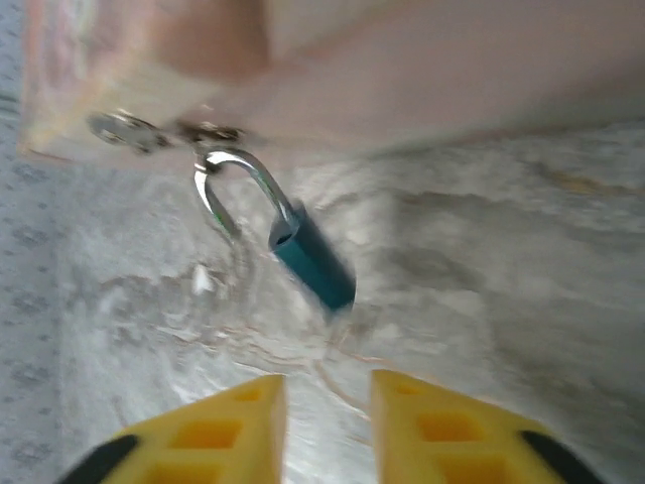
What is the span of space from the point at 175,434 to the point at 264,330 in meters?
0.11

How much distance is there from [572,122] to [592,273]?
0.03 m

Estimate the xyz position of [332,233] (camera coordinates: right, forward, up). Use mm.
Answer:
(3, 148, 3)

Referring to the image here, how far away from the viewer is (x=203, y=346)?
228mm

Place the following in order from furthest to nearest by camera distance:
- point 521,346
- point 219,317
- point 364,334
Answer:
point 219,317, point 364,334, point 521,346

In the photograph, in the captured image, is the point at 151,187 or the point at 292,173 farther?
the point at 151,187

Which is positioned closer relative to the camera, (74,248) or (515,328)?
(515,328)

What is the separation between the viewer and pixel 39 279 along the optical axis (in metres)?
0.67

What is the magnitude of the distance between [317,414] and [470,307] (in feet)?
0.26

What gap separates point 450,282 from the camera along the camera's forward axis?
0.11 metres

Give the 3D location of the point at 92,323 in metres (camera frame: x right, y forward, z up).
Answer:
(-0.263, 0.442, -0.091)

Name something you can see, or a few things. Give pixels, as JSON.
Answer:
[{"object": "teal padlock", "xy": [314, 267]}]

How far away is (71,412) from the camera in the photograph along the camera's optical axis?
20.74 inches

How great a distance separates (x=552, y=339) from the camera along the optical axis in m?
0.09

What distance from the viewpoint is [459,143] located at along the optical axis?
0.360 feet

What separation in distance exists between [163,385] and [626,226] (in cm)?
28.2

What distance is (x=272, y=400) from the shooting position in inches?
2.99

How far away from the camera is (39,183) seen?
2.315ft
